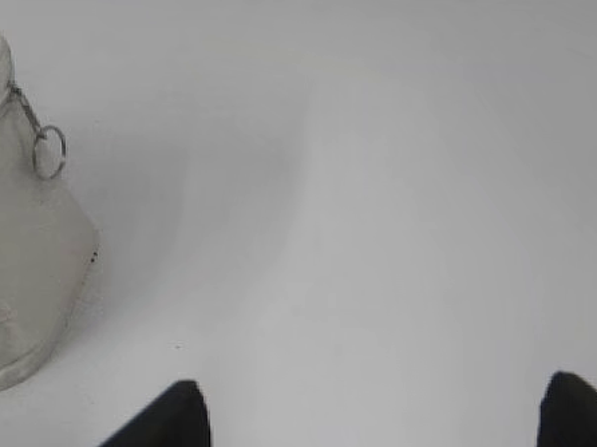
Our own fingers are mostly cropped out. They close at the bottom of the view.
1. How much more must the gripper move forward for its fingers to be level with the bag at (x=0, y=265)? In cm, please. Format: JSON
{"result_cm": 20.6}
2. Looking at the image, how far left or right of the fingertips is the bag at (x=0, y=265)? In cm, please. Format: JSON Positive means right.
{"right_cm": -18.1}
